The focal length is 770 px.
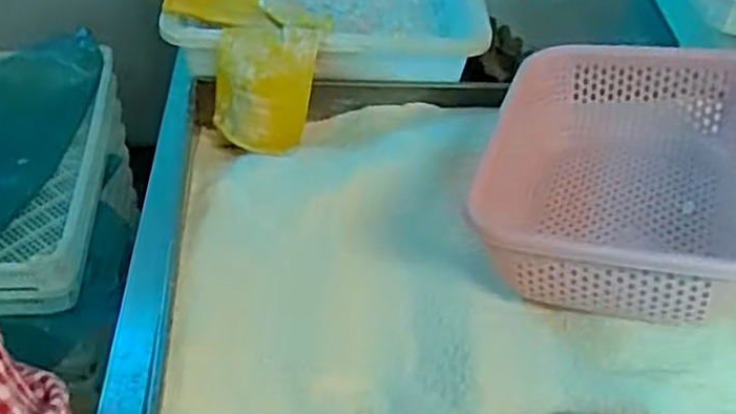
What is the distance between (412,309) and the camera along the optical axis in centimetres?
67.1

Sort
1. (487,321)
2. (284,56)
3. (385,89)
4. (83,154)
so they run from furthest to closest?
(83,154)
(385,89)
(284,56)
(487,321)

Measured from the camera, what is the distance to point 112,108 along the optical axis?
3.777 ft

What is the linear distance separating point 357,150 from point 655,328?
1.048ft

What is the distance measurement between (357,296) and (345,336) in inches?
1.78

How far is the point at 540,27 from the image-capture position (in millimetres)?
1095

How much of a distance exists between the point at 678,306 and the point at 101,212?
2.610 feet

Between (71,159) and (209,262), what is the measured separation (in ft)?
1.58

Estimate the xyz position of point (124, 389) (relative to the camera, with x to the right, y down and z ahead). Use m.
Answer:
(-0.208, 0.156, 0.641)

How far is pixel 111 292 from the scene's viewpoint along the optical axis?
1.02m

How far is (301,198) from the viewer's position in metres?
0.74

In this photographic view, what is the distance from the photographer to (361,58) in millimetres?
768

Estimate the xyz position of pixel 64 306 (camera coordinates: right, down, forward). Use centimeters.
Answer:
(-38.7, 12.6, 95.8)

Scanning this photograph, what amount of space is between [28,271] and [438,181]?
0.54 meters

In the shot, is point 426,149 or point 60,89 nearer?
point 426,149

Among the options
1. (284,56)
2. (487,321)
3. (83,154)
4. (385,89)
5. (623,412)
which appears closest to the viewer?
(623,412)

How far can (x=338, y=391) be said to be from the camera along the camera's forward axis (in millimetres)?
600

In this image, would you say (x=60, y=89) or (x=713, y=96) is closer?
(x=713, y=96)

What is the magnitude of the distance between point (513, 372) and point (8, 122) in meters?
0.84

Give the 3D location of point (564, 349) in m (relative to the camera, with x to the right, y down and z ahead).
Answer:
(0.162, 0.118, 0.640)

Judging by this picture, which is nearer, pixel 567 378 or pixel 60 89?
pixel 567 378

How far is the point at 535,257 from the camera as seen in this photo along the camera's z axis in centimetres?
59.6

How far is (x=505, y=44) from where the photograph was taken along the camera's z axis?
97.8 centimetres
